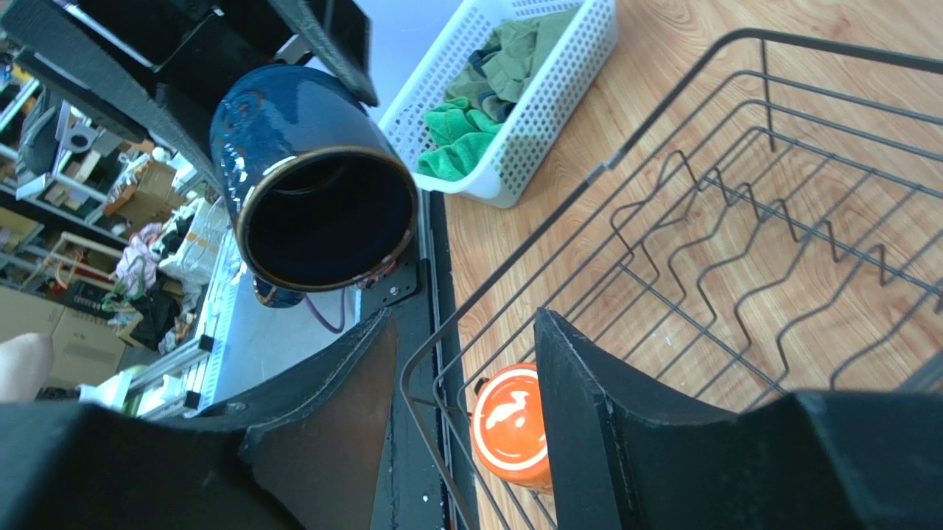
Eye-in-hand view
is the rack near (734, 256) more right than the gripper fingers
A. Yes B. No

A.

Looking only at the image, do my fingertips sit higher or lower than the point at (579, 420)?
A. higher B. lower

A.

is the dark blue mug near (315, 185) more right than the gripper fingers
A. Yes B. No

B.

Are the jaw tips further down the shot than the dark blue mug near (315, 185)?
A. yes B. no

A.

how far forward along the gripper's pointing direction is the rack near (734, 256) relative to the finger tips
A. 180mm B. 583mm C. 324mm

A.

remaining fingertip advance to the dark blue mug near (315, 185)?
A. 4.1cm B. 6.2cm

B.

